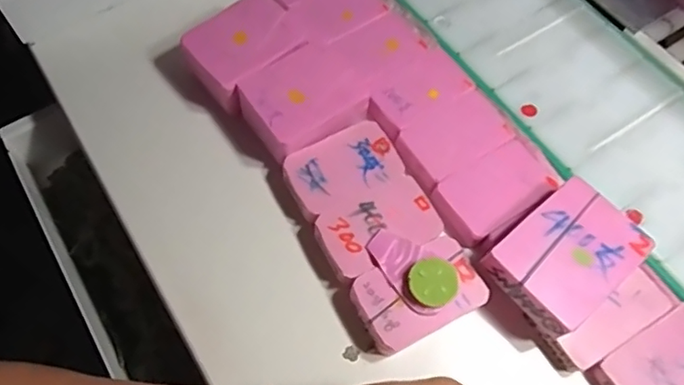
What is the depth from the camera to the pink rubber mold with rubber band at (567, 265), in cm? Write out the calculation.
Opposite edges: (521, 309), (620, 210)
Actual size across the line of sight: about 8.1 cm
Apparent size = sqrt((620 - 521)^2 + (309 - 210)^2) = 140 px
Focal length: about 540 px
Depth = focal length * actual size / apparent size = 540 * 8.1 / 140 = 31.2 cm
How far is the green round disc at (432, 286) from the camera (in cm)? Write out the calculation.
Opposite edges: (405, 282), (459, 282)
Actual size across the line of sight: about 3.1 cm
Apparent size = 459 - 405 = 54 px
Depth = focal length * actual size / apparent size = 540 * 3.1 / 54 = 31.0 cm
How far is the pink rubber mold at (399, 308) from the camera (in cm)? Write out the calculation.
Opposite edges: (357, 311), (465, 252)
Actual size across the line of sight: about 7.2 cm
Apparent size = sqrt((465 - 357)^2 + (311 - 252)^2) = 123 px
Depth = focal length * actual size / apparent size = 540 * 7.2 / 123 = 31.6 cm
